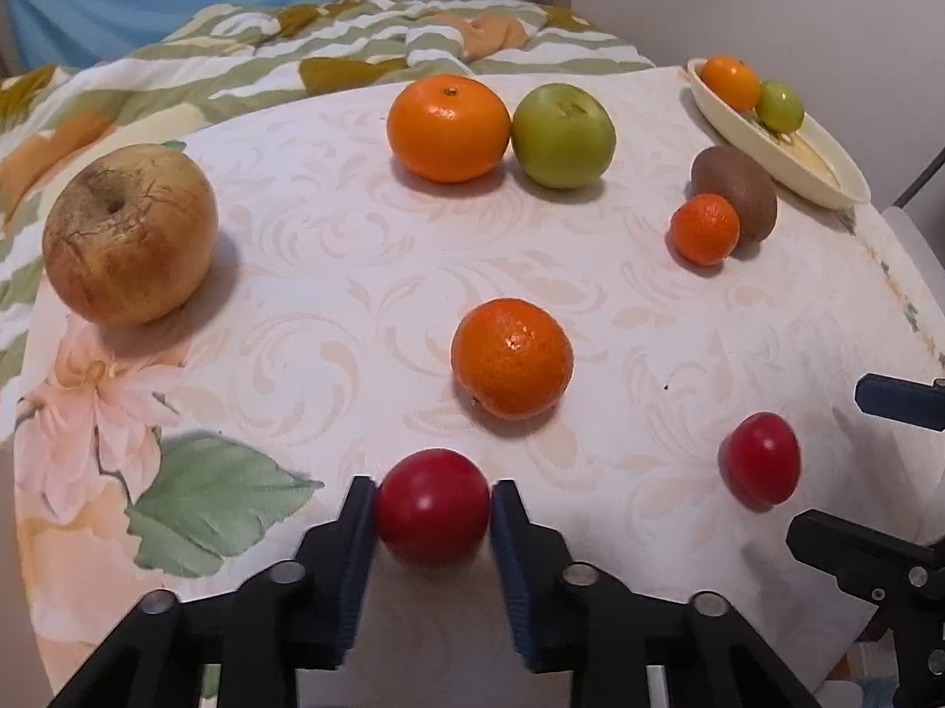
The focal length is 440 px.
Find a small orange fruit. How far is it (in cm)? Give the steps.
Location: (511, 355)
Endpoints: (468, 313), (556, 401)
Size in pixels = √((556 − 468)² + (401 − 313)²) = 124 px
Actual size ≈ 3.6 cm
Depth = focal length × actual size / size in pixels = 440 × 3.6 / 124 = 12.8 cm
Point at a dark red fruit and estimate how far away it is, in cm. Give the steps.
Location: (431, 504)
Endpoints: (375, 508), (489, 508)
Size in pixels = 489 − 375 = 114 px
Actual size ≈ 2.9 cm
Depth = focal length × actual size / size in pixels = 440 × 2.9 / 114 = 11.2 cm
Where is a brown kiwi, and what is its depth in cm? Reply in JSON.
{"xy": [726, 170], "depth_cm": 17.3}
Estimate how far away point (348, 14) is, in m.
0.731
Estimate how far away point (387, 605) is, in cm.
11.5
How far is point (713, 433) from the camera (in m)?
0.144
